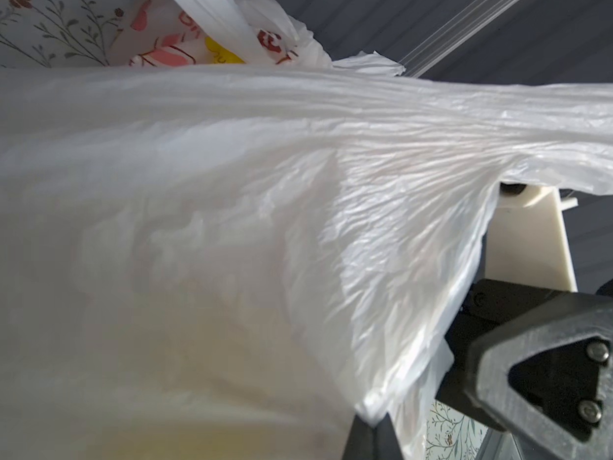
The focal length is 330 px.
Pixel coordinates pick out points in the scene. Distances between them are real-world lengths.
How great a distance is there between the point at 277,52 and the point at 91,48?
0.194 m

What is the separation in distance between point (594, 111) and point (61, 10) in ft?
1.392

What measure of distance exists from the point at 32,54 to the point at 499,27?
699 mm

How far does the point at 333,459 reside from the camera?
0.093 meters

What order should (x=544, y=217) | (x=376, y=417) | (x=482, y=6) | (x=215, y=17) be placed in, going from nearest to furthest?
(x=376, y=417), (x=544, y=217), (x=215, y=17), (x=482, y=6)

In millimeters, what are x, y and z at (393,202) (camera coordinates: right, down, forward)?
(27, -8, 99)

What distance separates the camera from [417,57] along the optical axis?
70.5cm

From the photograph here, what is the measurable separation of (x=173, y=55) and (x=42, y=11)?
0.138 m

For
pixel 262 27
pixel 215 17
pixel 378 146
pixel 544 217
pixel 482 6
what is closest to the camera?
pixel 378 146

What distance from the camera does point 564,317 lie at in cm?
9.6

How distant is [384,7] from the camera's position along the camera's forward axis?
0.563 m

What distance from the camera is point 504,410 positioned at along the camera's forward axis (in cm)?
8.7

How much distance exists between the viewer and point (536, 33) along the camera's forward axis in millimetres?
555

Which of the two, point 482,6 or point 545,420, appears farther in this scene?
point 482,6

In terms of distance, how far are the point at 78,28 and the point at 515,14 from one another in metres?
0.676

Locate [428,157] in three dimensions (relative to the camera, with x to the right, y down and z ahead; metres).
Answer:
(0.041, -0.023, 0.105)

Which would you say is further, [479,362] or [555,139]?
[555,139]

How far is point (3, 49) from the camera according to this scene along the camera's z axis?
0.309 meters

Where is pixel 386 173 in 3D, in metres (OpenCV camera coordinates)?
(0.025, -0.016, 0.101)

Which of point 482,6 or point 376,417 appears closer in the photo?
point 376,417

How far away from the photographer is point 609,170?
10.1 cm

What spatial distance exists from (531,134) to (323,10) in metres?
0.521

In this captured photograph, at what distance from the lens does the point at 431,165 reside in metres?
0.104
